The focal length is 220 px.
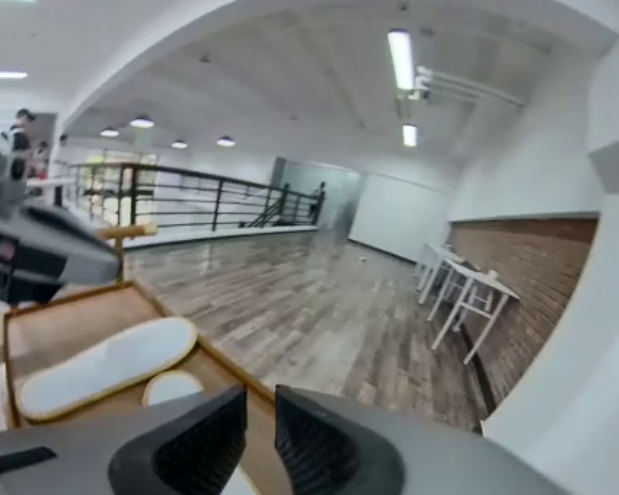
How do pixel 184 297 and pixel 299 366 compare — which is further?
pixel 184 297

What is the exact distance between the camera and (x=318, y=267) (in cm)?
328.0

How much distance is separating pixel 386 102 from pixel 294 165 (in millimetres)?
2962

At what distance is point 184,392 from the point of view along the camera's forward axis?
21.0 centimetres

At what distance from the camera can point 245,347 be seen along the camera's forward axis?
3.961ft

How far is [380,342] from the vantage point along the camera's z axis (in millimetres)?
1712

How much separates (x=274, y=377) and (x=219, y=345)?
0.387 m

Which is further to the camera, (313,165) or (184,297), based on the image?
(313,165)

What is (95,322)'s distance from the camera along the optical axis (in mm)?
251

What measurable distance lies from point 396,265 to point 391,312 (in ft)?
9.807

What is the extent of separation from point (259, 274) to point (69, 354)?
7.354 feet

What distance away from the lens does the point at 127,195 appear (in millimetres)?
1980

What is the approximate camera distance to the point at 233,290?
1.870 meters

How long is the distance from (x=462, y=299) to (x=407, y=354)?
0.649 meters

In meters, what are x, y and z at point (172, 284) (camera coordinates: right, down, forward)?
(-1.172, 0.300, 1.634)

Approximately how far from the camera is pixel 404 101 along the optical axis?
3113 mm

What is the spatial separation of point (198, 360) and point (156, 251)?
253.4cm

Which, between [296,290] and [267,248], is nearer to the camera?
[296,290]

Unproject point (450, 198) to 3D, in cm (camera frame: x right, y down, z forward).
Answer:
(348.0, -124.8, 520.0)

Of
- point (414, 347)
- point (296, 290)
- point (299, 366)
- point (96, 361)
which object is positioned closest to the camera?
point (96, 361)

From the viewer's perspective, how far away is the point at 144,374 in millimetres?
203

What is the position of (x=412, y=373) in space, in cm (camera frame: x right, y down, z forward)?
(78.4, 87.0, 141.1)

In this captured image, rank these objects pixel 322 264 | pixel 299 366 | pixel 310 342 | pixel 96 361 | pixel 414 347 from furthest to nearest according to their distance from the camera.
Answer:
pixel 322 264 → pixel 414 347 → pixel 310 342 → pixel 299 366 → pixel 96 361
